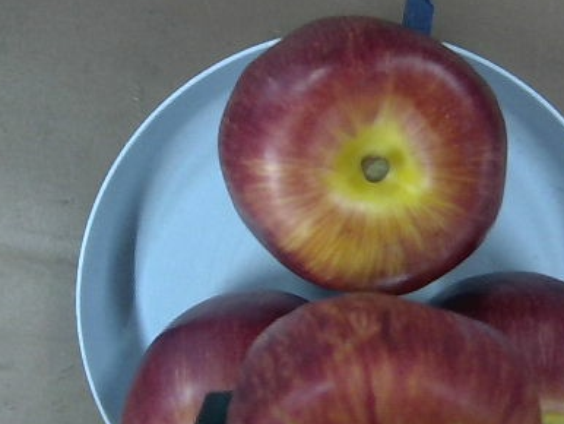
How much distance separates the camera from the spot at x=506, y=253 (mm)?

Approx. 231 mm

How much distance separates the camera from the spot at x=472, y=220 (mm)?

Approx. 168 mm

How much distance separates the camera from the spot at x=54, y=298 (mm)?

Approx. 253 mm

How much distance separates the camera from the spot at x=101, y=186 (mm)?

Approx. 245 mm

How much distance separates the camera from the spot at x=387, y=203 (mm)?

Approx. 165 mm

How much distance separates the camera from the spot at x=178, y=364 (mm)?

Approx. 189 mm

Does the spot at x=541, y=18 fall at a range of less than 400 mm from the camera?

Yes

